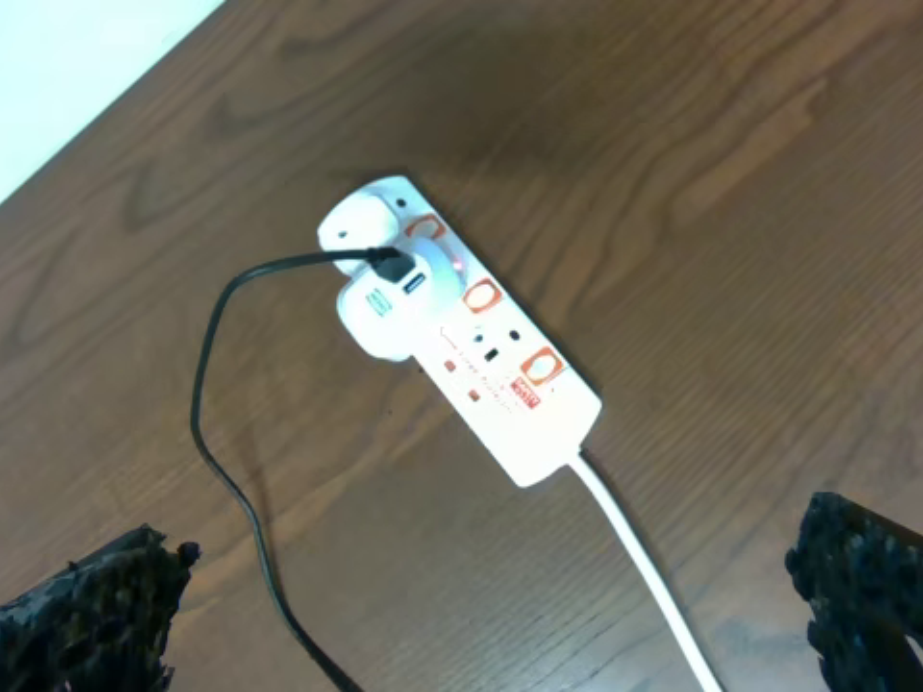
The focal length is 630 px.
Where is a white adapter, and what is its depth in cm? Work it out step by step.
Location: (437, 314)
Opposite edges: (335, 206), (562, 464)
Size in pixels = √((562 − 335)² + (464 − 206)²) = 344 px
Actual size ≈ 20.7 cm
Distance = focal length × actual size ÷ size in pixels = 630 × 20.7 ÷ 344 = 37.9 cm
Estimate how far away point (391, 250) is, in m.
0.343
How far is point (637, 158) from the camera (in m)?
0.383
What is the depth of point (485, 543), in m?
0.366
